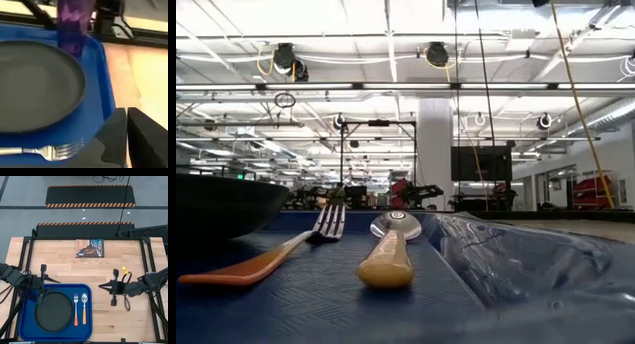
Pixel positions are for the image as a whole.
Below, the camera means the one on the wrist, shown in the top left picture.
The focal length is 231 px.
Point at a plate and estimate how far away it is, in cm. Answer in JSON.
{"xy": [13, 84], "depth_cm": 43.7}
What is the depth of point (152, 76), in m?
0.553
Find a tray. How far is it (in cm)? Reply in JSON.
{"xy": [106, 84], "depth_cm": 47.1}
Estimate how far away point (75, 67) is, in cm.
46.8
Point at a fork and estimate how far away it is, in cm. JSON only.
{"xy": [12, 153], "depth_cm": 33.7}
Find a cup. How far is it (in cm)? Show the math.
Location: (74, 7)
Opposite edges: (56, 19), (90, 19)
Span in pixels = 90 − 56 = 34 px
Physical span ≈ 7.2 cm
Distance from the camera = focal length × physical span / span in pixels = 231 × 7.2 / 34 = 48.9 cm
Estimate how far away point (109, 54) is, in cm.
58.9
